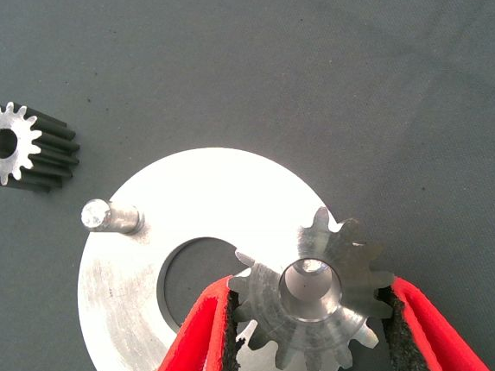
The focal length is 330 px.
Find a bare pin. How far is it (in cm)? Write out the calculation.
Pixel: (107, 215)
Edge pixels: (81, 214), (143, 219)
Span in the image = √((143 − 81)² + (219 − 214)²) = 62 px
Real span ≈ 2.8 cm
Depth = focal length × real span / span in the image = 330 × 2.8 / 62 = 14.9 cm
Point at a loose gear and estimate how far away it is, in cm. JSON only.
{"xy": [30, 145], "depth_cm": 15.9}
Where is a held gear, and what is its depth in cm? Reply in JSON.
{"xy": [310, 302], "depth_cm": 8.7}
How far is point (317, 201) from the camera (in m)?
0.15
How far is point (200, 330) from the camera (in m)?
0.08
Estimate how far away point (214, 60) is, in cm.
17.1
